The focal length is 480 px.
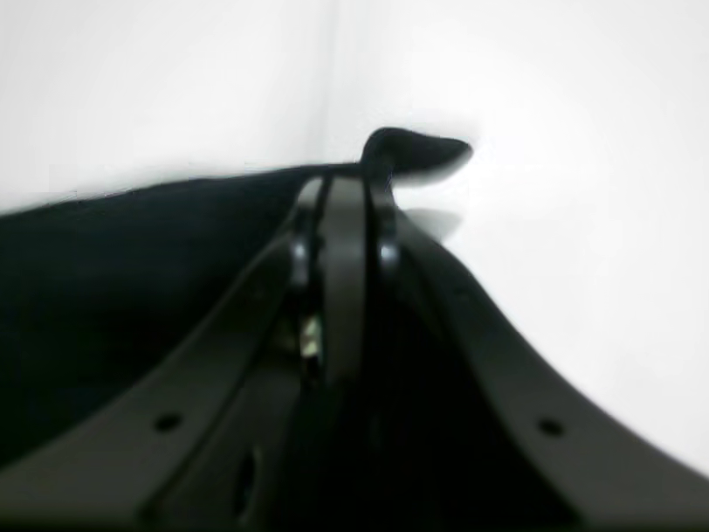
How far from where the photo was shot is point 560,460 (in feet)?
0.17

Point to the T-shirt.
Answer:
(17,290)

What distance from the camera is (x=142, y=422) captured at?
5.9 centimetres

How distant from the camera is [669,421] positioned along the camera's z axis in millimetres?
205

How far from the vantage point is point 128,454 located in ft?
0.17

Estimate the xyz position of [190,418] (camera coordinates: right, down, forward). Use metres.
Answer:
(-0.020, 0.019, 0.059)

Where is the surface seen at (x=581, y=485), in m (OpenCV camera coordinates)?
(0.023, 0.022, 0.049)

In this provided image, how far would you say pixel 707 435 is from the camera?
0.665 ft

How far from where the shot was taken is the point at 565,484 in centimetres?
5.0

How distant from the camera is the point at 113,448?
54 mm

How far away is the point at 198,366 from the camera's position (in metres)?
0.07
